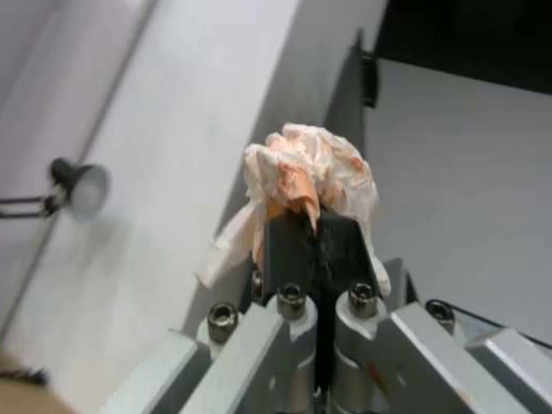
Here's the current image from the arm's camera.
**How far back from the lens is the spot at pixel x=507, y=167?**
About 272.4 centimetres

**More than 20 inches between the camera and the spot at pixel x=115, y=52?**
Yes

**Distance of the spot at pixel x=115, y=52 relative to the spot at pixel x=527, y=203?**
About 287.3 centimetres

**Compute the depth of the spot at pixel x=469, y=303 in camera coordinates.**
About 249.7 centimetres

